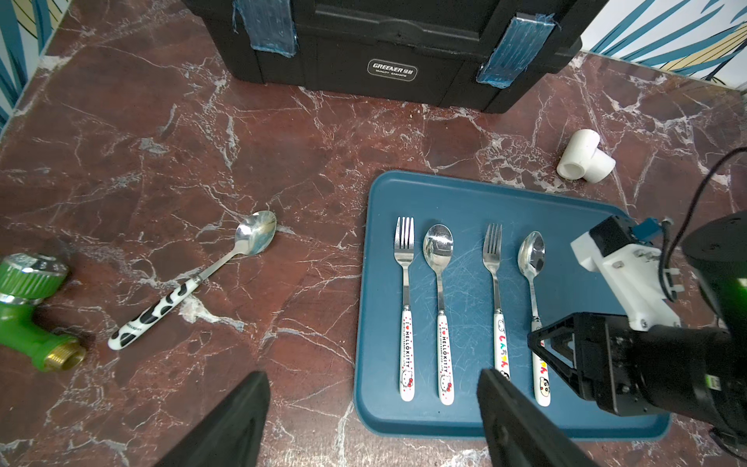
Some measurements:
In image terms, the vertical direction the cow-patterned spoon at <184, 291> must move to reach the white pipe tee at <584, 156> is up.
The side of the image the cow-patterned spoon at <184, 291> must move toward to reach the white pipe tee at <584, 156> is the right.
